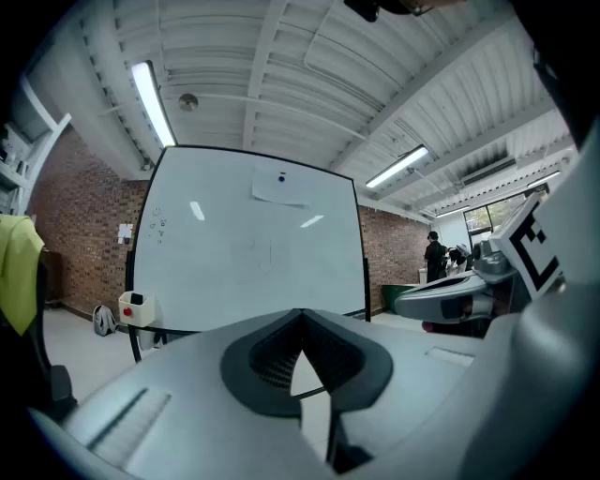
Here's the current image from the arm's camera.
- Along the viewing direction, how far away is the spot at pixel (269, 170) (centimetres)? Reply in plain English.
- The camera is separated from the spot at pixel (269, 170) by 67.3 centimetres.
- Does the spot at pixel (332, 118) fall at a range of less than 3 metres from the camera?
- yep
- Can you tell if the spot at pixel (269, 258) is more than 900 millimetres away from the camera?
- nope
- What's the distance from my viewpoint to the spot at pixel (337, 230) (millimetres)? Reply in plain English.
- The distance between the lens and the spot at pixel (337, 230) is 758 millimetres.
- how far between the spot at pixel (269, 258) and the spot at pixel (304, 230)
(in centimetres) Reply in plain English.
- As the crow flies, the spot at pixel (269, 258) to the spot at pixel (304, 230) is 21.4 centimetres.
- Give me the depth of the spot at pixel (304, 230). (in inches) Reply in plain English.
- Relative to the camera, the spot at pixel (304, 230) sits at a depth of 26.7 inches.
